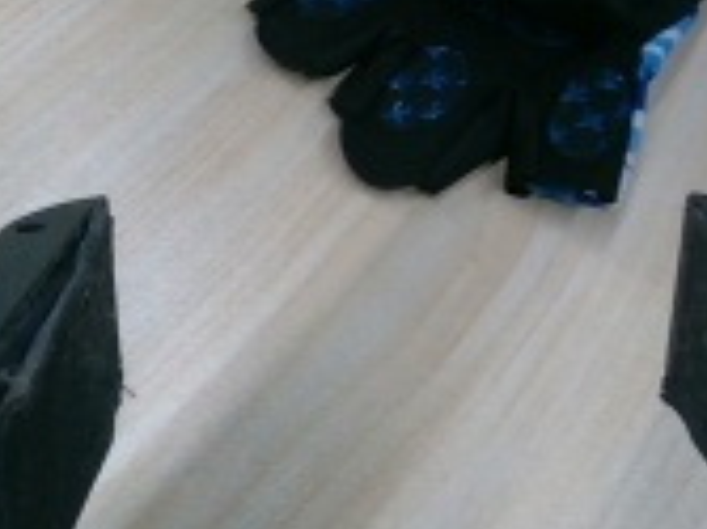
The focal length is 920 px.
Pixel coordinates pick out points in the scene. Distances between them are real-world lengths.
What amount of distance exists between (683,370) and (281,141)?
0.088 meters

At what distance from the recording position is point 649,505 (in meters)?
0.147

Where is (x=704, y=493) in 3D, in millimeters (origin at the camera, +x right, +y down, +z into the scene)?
(56, 36, 150)

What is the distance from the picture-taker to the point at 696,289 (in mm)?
91

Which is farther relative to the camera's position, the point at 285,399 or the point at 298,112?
the point at 298,112

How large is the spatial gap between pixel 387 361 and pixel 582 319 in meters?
0.036

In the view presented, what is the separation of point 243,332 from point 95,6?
0.070 meters

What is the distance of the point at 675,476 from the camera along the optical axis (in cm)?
15.1

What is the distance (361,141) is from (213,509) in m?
0.067

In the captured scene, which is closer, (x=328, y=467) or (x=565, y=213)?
(x=328, y=467)

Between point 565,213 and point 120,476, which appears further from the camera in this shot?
point 565,213

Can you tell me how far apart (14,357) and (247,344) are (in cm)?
7.3

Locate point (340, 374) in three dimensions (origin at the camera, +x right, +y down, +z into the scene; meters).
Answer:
(-0.002, 0.017, 0.146)

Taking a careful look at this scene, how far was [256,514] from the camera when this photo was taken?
13.4cm

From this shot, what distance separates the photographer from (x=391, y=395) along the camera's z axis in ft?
0.480

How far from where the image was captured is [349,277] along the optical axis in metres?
0.154

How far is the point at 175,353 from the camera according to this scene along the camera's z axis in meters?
0.142

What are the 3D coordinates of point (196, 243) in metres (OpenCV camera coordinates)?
(-0.026, -0.004, 0.151)

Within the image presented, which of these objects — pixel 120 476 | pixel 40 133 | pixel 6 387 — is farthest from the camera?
pixel 40 133

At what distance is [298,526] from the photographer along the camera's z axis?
13.5 cm

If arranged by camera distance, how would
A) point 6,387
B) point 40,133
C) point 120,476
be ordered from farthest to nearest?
1. point 40,133
2. point 120,476
3. point 6,387

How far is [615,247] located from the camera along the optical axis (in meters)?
0.168

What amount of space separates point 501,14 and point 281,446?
0.306 ft
